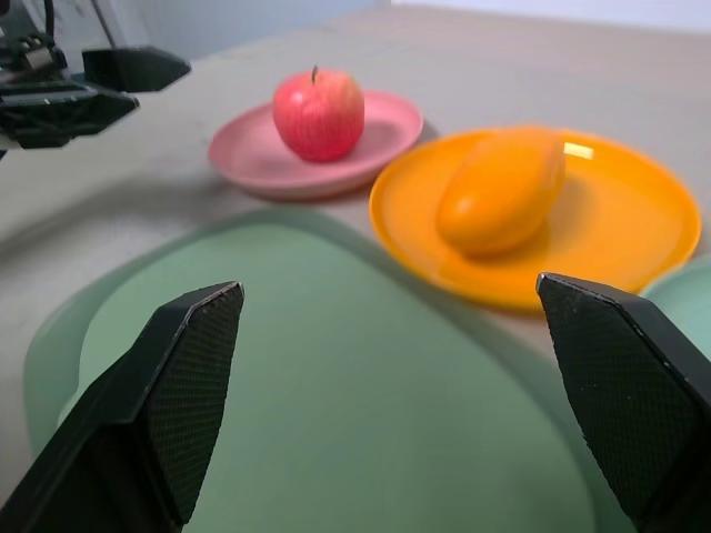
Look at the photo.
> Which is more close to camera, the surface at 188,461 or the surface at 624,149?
The surface at 188,461
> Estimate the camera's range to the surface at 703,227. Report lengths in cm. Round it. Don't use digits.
Twenty-five centimetres
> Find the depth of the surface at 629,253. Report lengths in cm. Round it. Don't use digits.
Twenty-four centimetres
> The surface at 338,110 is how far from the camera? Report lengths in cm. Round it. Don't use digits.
Thirty-four centimetres
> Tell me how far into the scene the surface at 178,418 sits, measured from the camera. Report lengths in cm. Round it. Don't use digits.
Seven centimetres
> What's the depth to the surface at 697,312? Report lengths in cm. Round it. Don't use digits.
Twenty centimetres
